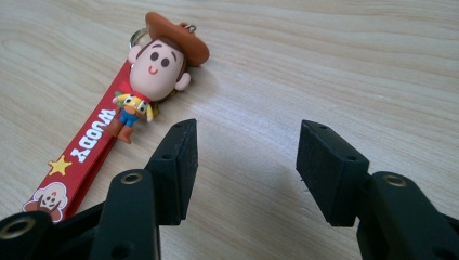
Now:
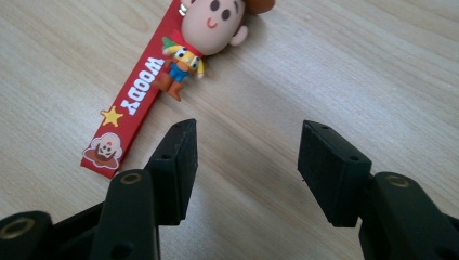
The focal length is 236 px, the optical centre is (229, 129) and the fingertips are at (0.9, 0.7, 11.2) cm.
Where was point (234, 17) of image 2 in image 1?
[174, 64]
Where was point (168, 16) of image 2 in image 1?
[119, 76]
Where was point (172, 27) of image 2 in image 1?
[122, 81]
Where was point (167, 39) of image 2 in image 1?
[118, 92]
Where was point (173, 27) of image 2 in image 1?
[122, 80]
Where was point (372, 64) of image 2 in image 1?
[308, 89]
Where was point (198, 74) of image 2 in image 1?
[148, 117]
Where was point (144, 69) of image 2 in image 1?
[96, 120]
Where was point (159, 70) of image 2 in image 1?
[111, 120]
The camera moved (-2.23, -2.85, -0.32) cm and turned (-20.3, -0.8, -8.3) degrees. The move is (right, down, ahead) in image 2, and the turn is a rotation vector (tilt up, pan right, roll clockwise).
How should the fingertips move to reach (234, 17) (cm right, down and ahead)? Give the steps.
Same point in image 1: (174, 64)
Lens distortion: small
With the camera's turn undone = (174, 64) rotated by (20.3, 0.8, 8.3) degrees = (186, -49)
Shift in y = -49 - 17 = -66 px
Pixels from centre = -49 - 129 = -178 px
Depth = (focal length · move down - pixels from centre · move ahead) / shift = (236 · (-2.85) - (-178) · (-0.32)) / (-66) = (-672.6 - 56.96) / (-66) = -729.56 / (-66) = 11.1 cm
Right of the camera = (x - centre x) · depth / focal length = (234 - 229) · 11.1 / 236 = 0.2 cm
Down from the camera = (y - centre y) · depth / focal length = (17 - 129) · 11.1 / 236 = -5.3 cm
From the fingertips = (right, down, depth) - fingertips = (0.2, -5.3, 11.1) - (0.9, 0.7, 11.2) = (-0.7, -6.0, -0.1) cm
Between the fingers? no
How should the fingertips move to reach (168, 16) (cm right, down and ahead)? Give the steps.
Same point in image 1: (119, 76)
Lens distortion: small
With the camera's turn undone = (119, 76) rotated by (20.3, 0.8, 8.3) degrees = (121, -42)
Shift in y = -42 - 16 = -58 px
Pixels from centre = -42 - 129 = -171 px
Depth = (focal length · move down - pixels from centre · move ahead) / shift = (236 · (-2.85) - (-171) · (-0.32)) / (-58) = (-672.6 - 54.72) / (-58) = -727.32 / (-58) = 12.5 cm
Right of the camera = (x - centre x) · depth / focal length = (168 - 229) · 12.5 / 236 = -3.2 cm
Down from the camera = (y - centre y) · depth / focal length = (16 - 129) · 12.5 / 236 = -6.0 cm
From the fingertips = (right, down, depth) - fingertips = (-3.2, -6.0, 12.5) - (0.9, 0.7, 11.2) = (-4.1, -6.7, 1.3) cm
Between the fingers? no
